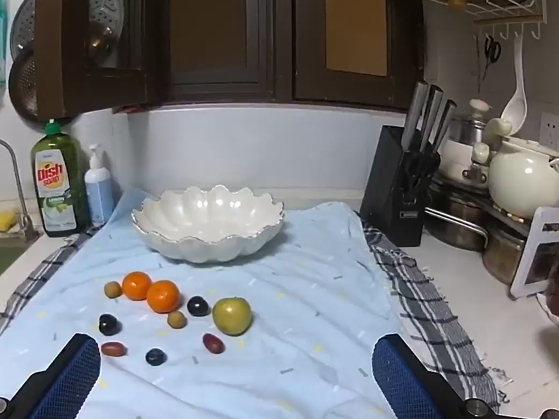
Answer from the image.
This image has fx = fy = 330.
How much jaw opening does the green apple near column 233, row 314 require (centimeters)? 4.7
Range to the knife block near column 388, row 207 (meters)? 0.604
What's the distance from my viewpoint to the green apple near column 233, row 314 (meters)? 0.386
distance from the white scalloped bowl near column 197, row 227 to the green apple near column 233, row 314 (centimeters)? 33.2
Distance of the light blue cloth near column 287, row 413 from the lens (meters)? 0.281
